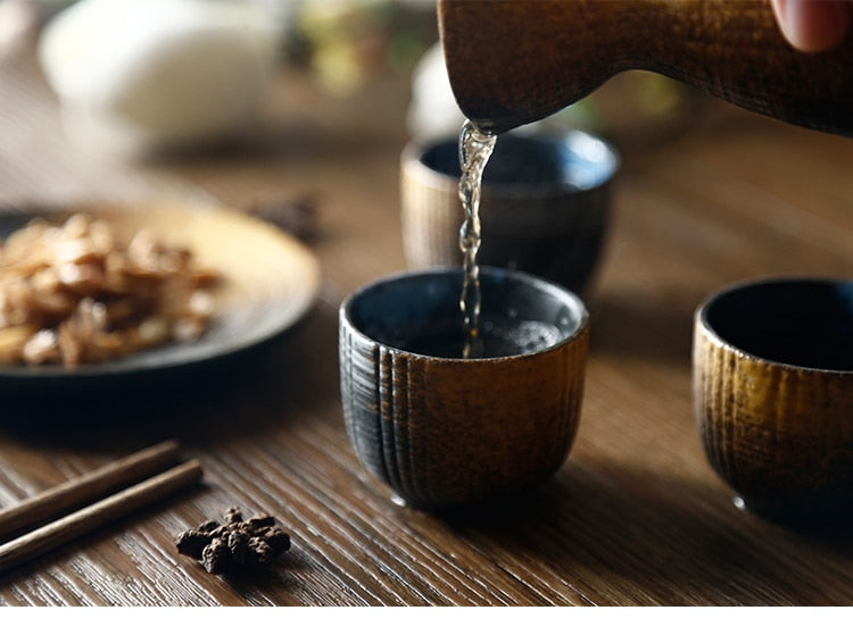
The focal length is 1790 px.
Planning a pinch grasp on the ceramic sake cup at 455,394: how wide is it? 55 mm
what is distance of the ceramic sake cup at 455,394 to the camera 394 mm
